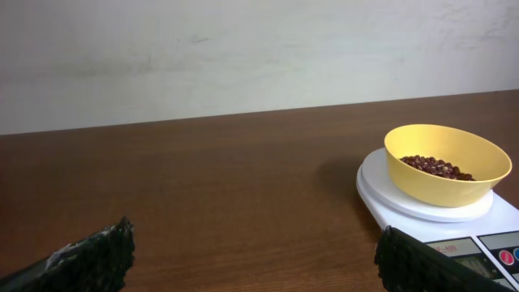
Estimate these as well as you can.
fingertip distance (the scale located at column 471, row 231)	28.6 cm
the pale yellow bowl located at column 446, row 143 left or right of hand	Right
forward end effector travel left to the pale yellow bowl located at column 446, row 143	23.3 cm
